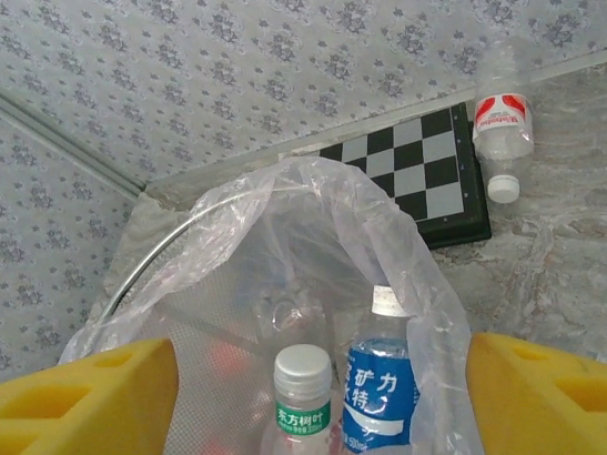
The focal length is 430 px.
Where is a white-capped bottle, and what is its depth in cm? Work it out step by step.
Position in the image: (502, 137)
Edges: (475, 120), (530, 120)
Size in pixels = 530 − 475 = 55 px
Real size ≈ 5.9 cm
Depth = focal length × real size ÷ size in pixels = 430 × 5.9 ÷ 55 = 46.1 cm
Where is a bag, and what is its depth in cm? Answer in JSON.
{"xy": [302, 226], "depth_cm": 29.5}
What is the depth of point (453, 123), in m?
0.547
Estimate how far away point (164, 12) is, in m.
0.607
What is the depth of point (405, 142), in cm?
57.2
